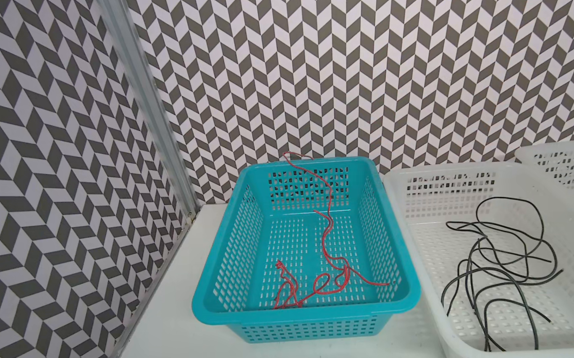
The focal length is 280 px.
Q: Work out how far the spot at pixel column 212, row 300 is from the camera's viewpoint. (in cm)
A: 34.0
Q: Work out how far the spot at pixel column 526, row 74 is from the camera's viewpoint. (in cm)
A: 53.9
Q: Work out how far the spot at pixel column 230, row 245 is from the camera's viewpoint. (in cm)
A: 42.8
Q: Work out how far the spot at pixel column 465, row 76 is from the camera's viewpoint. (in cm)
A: 55.4
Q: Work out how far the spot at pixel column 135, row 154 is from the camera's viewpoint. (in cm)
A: 56.9
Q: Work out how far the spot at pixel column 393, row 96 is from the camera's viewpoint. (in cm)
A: 58.8
